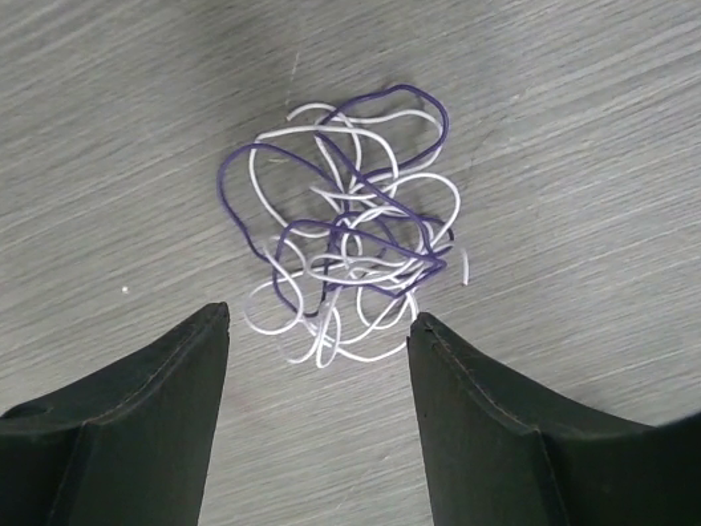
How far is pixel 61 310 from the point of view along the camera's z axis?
0.788 ft

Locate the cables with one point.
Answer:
[344, 242]

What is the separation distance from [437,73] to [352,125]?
0.04 meters

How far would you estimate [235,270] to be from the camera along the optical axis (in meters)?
0.24

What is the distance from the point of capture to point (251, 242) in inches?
9.05

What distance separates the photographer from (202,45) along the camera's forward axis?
195mm

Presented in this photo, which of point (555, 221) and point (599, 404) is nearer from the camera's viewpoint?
point (555, 221)

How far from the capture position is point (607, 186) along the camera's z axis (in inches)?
8.99

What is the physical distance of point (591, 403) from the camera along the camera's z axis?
279mm

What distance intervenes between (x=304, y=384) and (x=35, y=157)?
0.16 m

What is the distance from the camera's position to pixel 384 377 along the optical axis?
26.6 centimetres

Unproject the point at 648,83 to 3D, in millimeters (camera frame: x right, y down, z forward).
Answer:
(119, -72, 210)

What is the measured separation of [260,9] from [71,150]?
9.7cm

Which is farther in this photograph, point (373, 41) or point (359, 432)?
point (359, 432)

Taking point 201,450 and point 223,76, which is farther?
point 223,76

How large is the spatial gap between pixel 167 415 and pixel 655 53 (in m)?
0.22

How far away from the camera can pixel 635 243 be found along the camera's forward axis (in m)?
0.24

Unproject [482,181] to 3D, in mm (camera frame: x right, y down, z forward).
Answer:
(56, -35, 224)
